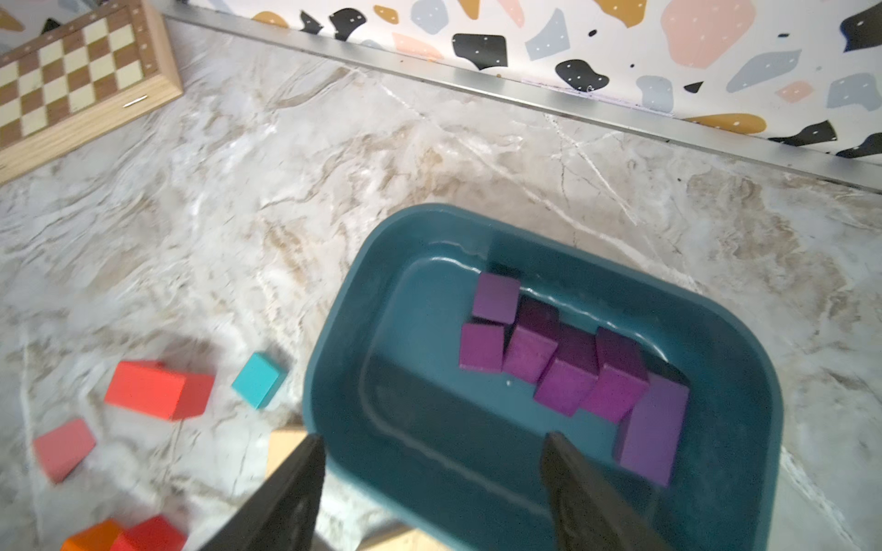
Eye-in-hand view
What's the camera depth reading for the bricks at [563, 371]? 20.4cm
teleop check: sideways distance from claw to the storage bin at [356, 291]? 5.3cm left
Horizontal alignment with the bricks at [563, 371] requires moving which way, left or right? right
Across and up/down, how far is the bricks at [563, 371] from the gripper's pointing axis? 8.4cm right, 5.7cm down
